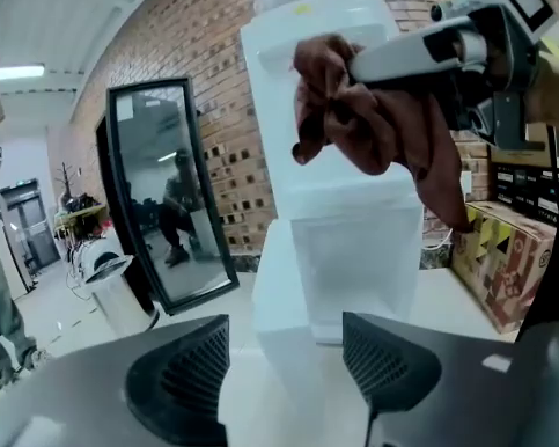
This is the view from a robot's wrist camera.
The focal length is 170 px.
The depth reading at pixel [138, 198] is 597 millimetres.
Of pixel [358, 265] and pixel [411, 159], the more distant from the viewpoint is pixel [358, 265].
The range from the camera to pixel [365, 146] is 118 millimetres.
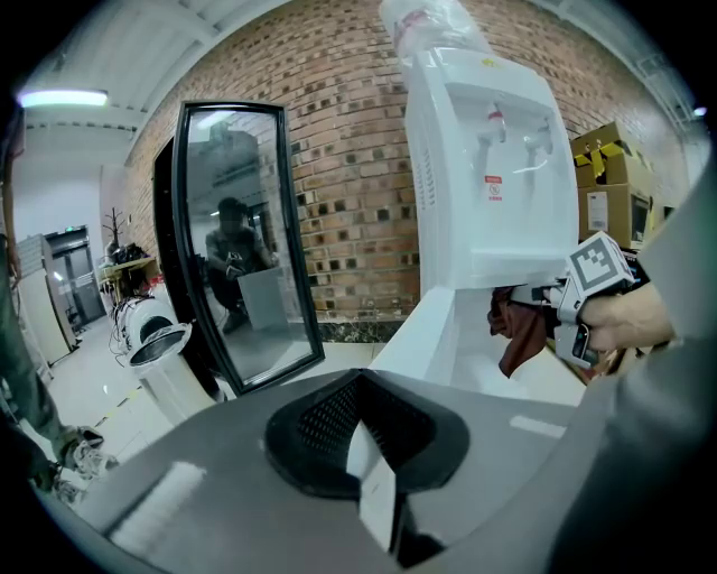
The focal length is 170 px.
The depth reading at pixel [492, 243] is 241 millimetres.
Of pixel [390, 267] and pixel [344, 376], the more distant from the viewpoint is pixel [390, 267].
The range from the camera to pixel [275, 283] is 556 millimetres.
